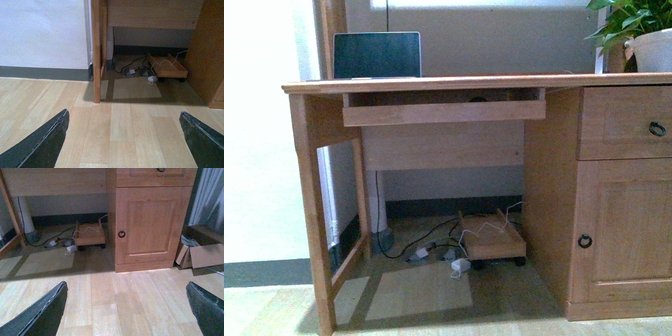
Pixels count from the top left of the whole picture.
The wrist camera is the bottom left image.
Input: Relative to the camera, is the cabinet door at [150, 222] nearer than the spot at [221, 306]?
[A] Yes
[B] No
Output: B
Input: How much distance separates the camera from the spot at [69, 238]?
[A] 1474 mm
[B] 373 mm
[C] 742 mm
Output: A
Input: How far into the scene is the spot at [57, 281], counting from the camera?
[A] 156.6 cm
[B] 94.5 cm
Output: B
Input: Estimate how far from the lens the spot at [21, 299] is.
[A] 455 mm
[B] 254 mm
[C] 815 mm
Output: C
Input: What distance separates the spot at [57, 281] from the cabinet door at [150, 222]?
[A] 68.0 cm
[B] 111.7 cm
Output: A
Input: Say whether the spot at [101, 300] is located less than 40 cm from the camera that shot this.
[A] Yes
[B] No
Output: B
